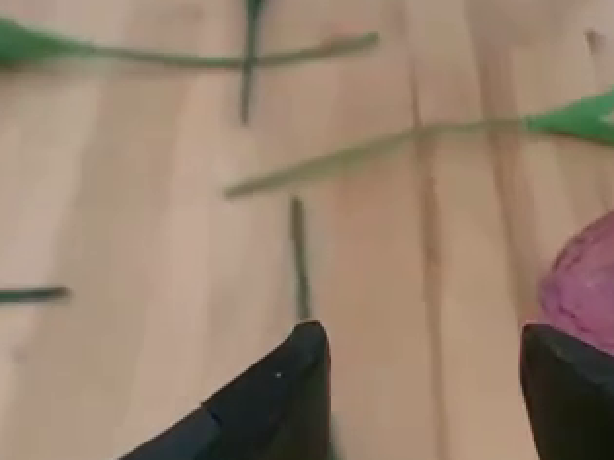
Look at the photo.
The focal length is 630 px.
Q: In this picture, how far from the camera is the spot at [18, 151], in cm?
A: 34.9 centimeters.
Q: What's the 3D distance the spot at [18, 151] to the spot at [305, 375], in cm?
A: 31.1 centimeters.
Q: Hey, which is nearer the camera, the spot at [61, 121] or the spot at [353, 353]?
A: The spot at [353, 353].
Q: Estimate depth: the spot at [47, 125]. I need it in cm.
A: 36.1 centimeters.
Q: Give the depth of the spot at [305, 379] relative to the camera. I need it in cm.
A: 8.2 centimeters.
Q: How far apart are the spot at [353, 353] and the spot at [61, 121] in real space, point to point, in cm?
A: 20.6 centimeters.
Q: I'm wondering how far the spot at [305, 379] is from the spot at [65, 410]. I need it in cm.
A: 22.6 centimeters.
